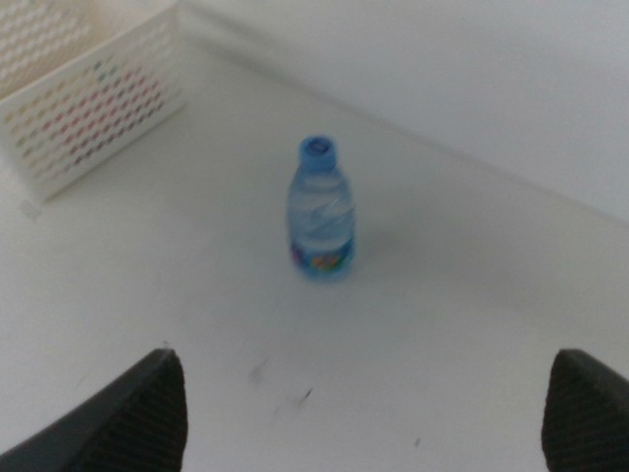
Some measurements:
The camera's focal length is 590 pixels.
the spot at x=0, y=211 camera depth (mm): 651
the spot at x=54, y=64 camera distance (mm): 770
depth at the spot at x=191, y=443 (mm): 487
